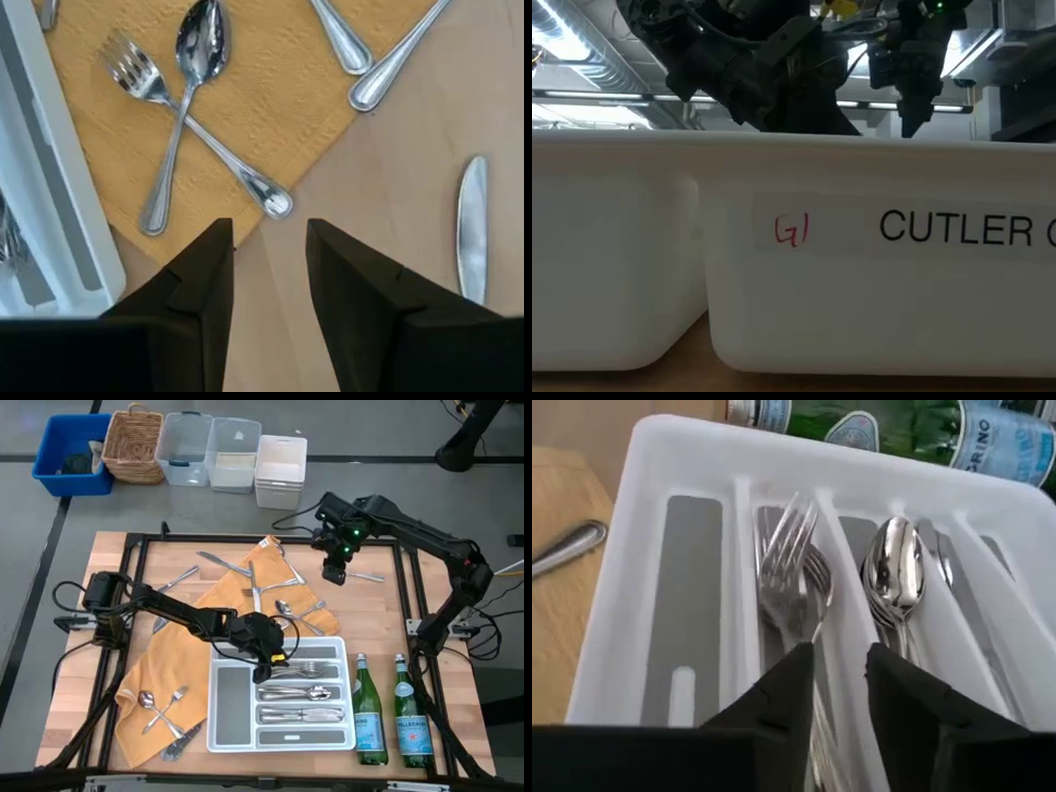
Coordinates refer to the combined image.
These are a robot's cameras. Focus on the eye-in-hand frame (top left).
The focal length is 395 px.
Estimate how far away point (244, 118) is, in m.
0.288
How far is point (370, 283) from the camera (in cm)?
6.8
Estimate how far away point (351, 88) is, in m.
0.270
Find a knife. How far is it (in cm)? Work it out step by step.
Location: (471, 241)
Opposite edges: (455, 229), (486, 229)
Apparent span = 486 - 455 = 31 px
Actual span ~ 2.0 cm
Distance = focal length * actual span / apparent span = 395 * 2.0 / 31 = 25.5 cm
